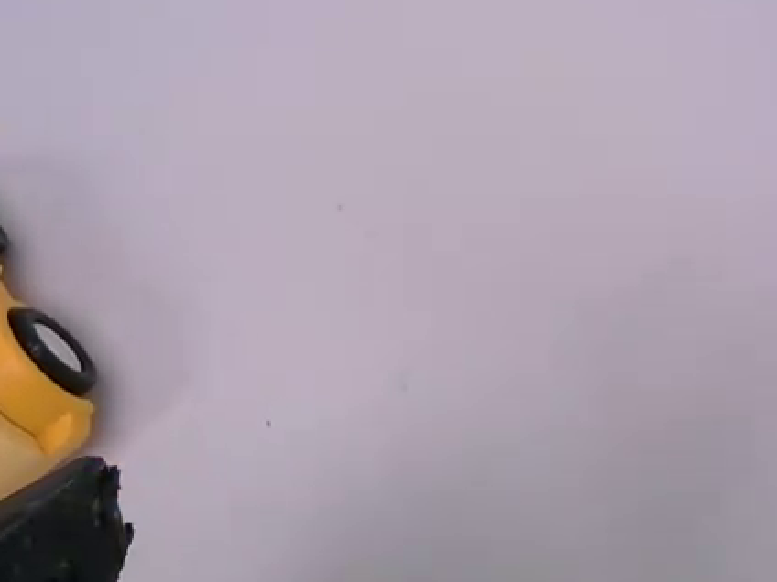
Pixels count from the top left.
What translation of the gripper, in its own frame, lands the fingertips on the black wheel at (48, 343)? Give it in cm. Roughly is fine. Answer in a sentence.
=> Move the gripper 11 cm to the left, 3 cm down and 8 cm forward.
